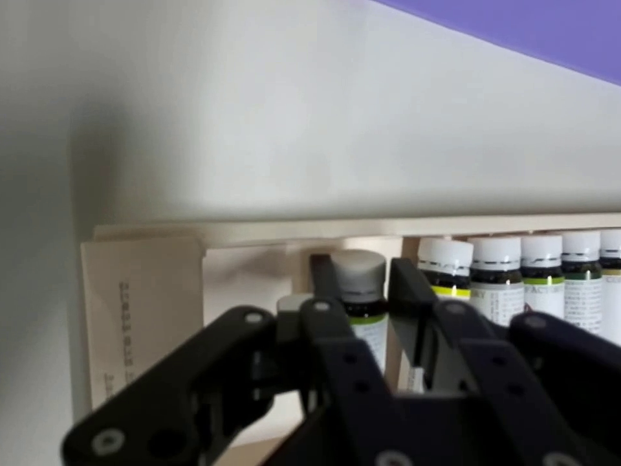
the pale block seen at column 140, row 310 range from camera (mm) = 159
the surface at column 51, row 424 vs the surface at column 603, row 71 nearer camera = surface at column 51, row 424
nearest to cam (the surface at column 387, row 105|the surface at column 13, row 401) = surface at column 13, row 401
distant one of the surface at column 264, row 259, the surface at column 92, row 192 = surface at column 264, row 259
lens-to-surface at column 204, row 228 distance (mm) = 178
